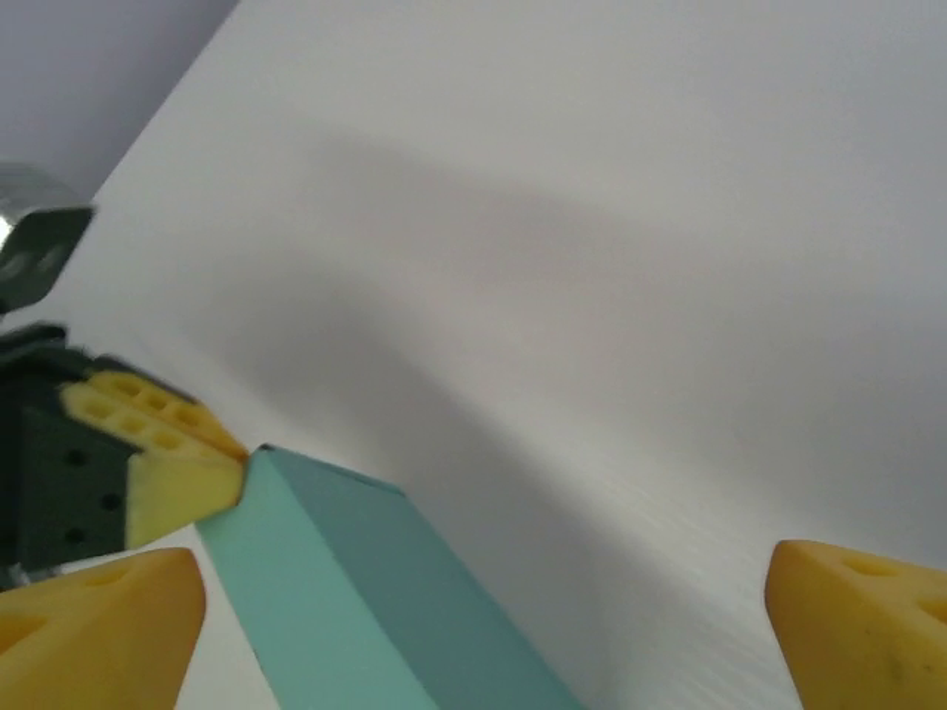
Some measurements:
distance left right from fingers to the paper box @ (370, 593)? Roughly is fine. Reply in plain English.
0.03 m to the left, more or less.
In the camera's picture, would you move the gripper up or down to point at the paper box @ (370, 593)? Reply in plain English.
Down, in the camera frame.
